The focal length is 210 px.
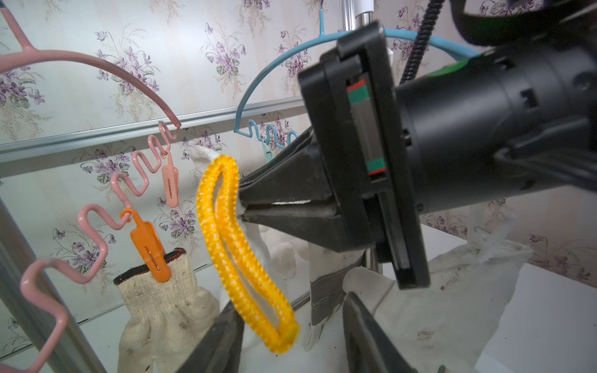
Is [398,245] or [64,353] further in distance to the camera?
[64,353]

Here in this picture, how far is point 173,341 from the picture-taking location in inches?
8.70

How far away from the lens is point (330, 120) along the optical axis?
68 mm

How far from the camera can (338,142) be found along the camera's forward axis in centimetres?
7.0

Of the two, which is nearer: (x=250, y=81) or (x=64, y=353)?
(x=64, y=353)

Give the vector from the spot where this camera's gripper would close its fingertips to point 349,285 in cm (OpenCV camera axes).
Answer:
(7.2, 7.5, 18.2)

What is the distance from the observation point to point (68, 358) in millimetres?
166

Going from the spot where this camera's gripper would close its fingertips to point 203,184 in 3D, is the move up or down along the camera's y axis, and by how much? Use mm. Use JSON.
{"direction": "up", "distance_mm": 50}

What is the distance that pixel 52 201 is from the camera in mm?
464

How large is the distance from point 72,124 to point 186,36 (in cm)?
32.3

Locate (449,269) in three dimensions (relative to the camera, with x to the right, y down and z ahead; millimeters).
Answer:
(150, 78, 202)

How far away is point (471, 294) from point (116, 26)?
764 mm

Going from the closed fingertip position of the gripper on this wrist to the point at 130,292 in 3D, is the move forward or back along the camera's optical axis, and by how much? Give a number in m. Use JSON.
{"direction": "forward", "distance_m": 0.115}

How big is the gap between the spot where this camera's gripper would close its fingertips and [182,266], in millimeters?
176

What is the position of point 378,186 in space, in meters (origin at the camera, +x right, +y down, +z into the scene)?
(0.030, 0.001, 0.074)

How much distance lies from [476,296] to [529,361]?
0.200m

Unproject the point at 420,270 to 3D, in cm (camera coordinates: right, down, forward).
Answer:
(5.2, 3.3, 8.6)

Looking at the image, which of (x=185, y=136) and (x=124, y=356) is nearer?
(x=124, y=356)

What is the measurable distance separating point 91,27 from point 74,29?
0.030m

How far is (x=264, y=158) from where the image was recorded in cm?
69.8

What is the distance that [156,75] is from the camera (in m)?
0.520

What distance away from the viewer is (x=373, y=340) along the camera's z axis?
0.066 m

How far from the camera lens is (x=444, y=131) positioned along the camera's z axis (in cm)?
7.2

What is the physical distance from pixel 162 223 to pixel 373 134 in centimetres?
65.5

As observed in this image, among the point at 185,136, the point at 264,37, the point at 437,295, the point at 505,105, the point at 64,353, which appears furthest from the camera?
the point at 264,37

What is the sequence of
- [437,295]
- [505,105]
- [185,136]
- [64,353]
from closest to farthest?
[505,105] < [64,353] < [437,295] < [185,136]

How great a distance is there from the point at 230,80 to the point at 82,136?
0.360m
